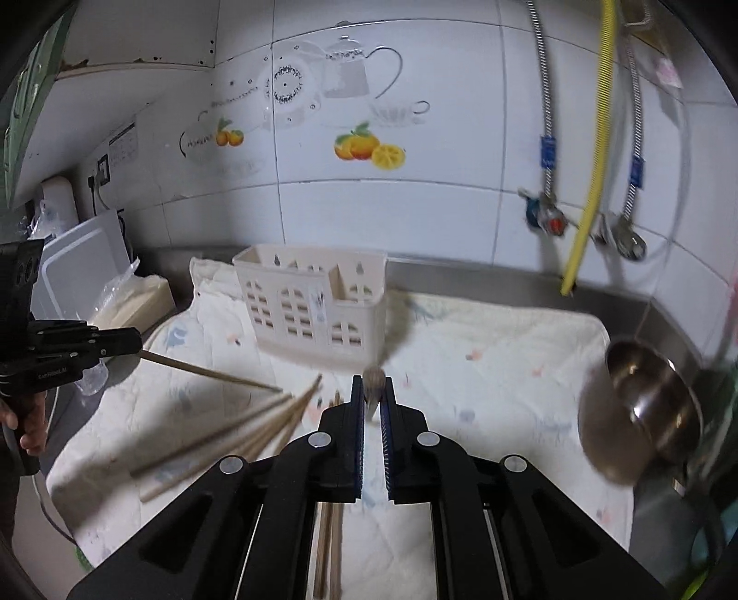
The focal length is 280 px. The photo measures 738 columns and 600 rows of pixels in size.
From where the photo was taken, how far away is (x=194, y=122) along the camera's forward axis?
35.9cm

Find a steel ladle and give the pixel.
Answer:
[641, 406]

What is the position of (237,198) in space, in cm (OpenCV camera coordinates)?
(-22.8, -20.1, 42.8)

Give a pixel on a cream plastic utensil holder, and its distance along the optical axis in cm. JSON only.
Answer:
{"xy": [313, 304], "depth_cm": 31.5}

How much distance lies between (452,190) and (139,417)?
20.74 inches

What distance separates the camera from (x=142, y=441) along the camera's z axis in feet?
0.805

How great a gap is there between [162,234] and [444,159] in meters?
0.619

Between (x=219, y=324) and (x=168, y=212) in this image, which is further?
(x=168, y=212)

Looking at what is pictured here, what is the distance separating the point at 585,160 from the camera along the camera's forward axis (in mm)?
252

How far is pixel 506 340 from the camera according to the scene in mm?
377

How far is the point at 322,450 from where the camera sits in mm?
74

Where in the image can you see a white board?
(83, 263)

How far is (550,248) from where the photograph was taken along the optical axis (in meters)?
0.338

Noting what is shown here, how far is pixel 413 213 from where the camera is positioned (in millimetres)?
374

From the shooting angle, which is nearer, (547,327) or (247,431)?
(247,431)

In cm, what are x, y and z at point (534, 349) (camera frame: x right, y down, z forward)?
(24.3, 5.2, 36.2)

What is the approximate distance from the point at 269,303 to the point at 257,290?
23mm

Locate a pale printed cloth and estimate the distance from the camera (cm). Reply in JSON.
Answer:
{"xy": [485, 369], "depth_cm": 35.8}

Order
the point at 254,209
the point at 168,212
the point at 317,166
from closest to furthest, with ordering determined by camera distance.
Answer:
the point at 317,166
the point at 254,209
the point at 168,212

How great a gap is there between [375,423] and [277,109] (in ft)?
1.485

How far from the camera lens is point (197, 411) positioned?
0.983ft
